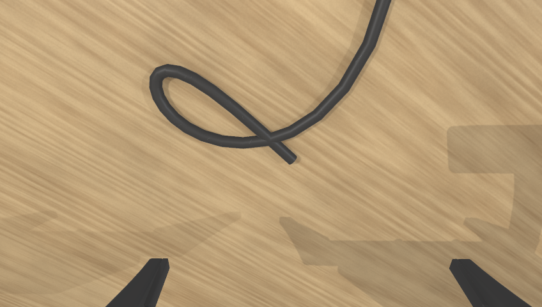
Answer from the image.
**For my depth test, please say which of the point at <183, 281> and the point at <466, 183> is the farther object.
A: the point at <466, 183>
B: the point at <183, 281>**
B

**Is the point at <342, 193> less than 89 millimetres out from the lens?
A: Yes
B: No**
B

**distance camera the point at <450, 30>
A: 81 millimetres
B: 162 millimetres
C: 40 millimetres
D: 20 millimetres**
B

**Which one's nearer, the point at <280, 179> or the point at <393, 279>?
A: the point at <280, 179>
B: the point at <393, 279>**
A

